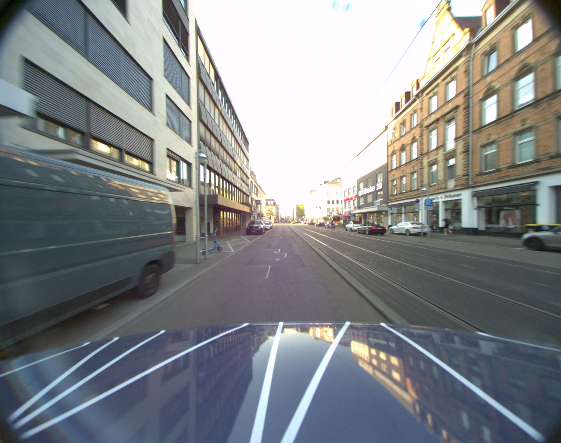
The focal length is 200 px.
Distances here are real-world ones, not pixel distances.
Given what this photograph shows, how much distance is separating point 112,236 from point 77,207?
0.69 metres

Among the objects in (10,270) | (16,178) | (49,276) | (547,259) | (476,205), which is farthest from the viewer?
(476,205)

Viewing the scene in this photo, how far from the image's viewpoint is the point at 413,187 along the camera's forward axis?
2516cm

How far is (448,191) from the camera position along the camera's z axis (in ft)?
63.1

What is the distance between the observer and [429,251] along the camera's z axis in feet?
31.1

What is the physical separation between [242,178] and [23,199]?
103 feet

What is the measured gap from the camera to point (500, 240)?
45.2ft

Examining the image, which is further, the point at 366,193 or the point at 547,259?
the point at 366,193

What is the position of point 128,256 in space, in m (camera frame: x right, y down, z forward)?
(-2.78, 0.59, 3.57)

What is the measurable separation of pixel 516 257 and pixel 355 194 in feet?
125

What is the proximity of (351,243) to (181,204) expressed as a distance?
11531mm

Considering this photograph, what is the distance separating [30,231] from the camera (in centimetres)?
218

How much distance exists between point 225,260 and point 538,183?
64.9 feet

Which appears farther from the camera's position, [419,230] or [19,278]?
[419,230]

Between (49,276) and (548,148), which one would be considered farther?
(548,148)

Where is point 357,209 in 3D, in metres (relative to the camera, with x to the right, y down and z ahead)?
(16.37, -3.15, 42.67)

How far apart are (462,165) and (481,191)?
308 centimetres

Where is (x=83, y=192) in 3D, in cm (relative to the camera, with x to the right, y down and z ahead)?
(-282, -45, 281)

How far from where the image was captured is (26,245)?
7.01 feet

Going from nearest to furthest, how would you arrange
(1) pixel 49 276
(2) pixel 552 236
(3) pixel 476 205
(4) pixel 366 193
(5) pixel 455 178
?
(1) pixel 49 276, (2) pixel 552 236, (3) pixel 476 205, (5) pixel 455 178, (4) pixel 366 193

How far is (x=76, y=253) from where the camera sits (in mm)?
2641

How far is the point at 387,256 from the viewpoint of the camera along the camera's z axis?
8280 millimetres

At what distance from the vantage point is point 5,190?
6.63ft
